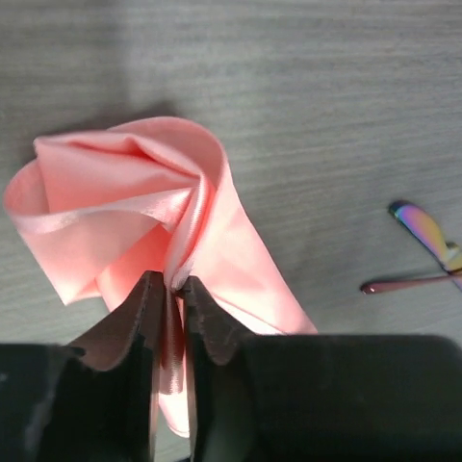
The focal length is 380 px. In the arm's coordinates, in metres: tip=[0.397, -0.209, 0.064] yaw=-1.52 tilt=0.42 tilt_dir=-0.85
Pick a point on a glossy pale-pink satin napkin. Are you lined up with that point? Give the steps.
Glossy pale-pink satin napkin: pixel (128, 199)
Going straight down, the gripper lands at: (162, 261)
Error right in the picture ≈ -0.012 m
Error up in the picture ≈ 0.033 m
Picture right, in the arm's axes = (cos(yaw), sin(yaw)) = (cos(-1.52), sin(-1.52)) = (0.051, -0.999)
Picture up, in the arm's axes = (-sin(yaw), cos(yaw)) = (0.999, 0.051)
Move = error right × picture right + error up × picture up = -0.012 × (0.051, -0.999) + 0.033 × (0.999, 0.051) = (0.032, 0.014) m
Target = tip + move = (0.397, -0.209) + (0.032, 0.014) = (0.429, -0.195) m
Distance to move = √(0.032² + 0.014²) = 0.035 m
Lined up (within 0.02 m)? 0.035 ≥ 0.02, so no
